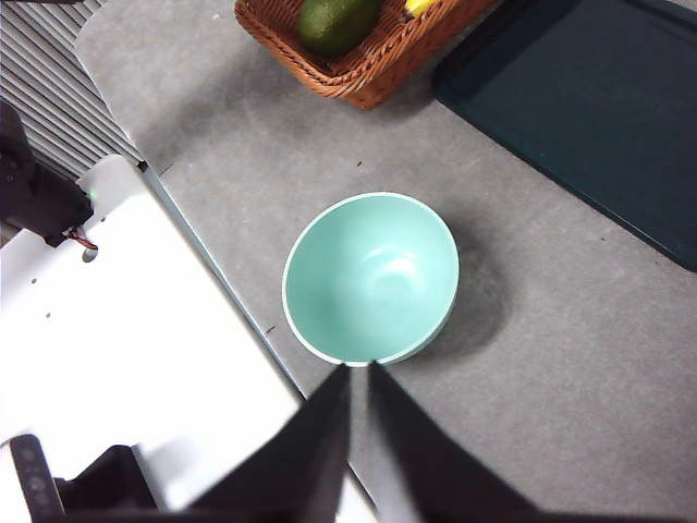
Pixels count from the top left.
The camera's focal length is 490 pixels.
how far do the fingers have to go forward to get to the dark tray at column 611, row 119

~0.267 meters

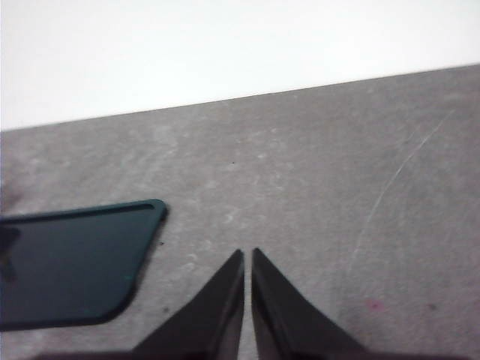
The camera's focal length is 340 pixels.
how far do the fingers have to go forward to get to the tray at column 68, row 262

~0.181 meters

